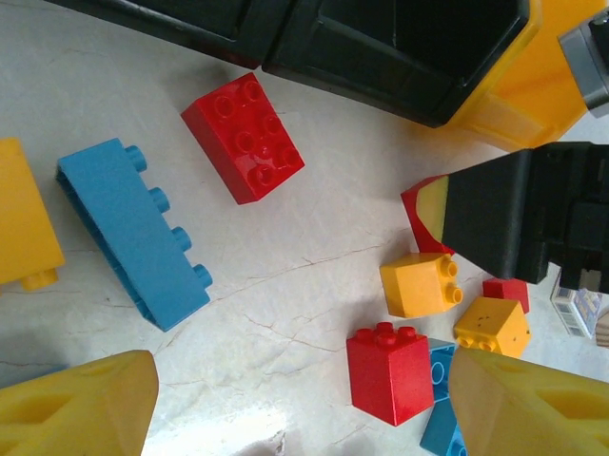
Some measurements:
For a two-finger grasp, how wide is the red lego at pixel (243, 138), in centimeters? Measured across, the red lego at pixel (243, 138) comes to 3.6 centimeters.
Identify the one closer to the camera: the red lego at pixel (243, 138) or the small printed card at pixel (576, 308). From the camera's viewpoint, the closer of the red lego at pixel (243, 138) and the small printed card at pixel (576, 308) is the red lego.
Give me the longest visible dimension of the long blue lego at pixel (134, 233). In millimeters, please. Measured along its longest side, the long blue lego at pixel (134, 233) is about 62 millimeters.
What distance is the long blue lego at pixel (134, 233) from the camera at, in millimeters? Measured from the camera, the long blue lego at pixel (134, 233) is 120 millimeters away.
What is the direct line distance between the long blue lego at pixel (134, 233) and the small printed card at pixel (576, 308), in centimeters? The estimated distance from the small printed card at pixel (576, 308) to the long blue lego at pixel (134, 233) is 39.4 centimeters.
